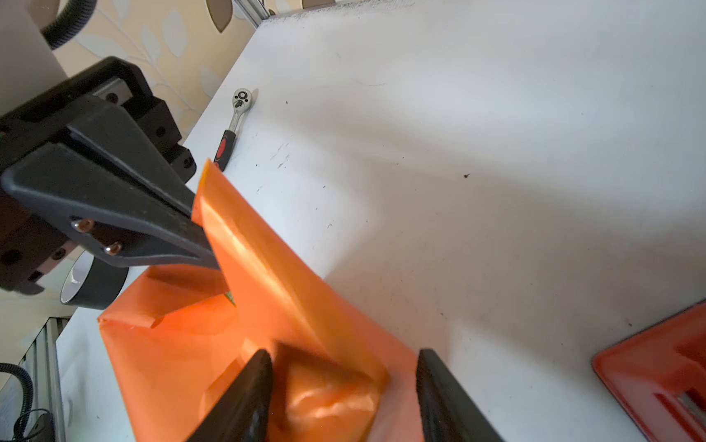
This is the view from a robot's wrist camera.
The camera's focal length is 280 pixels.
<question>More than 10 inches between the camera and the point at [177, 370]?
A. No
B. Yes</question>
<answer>A</answer>
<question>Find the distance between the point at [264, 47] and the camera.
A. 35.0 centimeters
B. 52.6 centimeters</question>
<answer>B</answer>
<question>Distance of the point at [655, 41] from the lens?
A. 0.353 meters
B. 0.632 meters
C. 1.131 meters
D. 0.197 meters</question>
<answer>D</answer>
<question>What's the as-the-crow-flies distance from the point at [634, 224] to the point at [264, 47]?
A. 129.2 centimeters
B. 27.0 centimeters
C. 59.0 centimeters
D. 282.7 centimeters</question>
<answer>C</answer>
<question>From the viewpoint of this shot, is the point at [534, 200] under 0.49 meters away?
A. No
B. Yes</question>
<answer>B</answer>
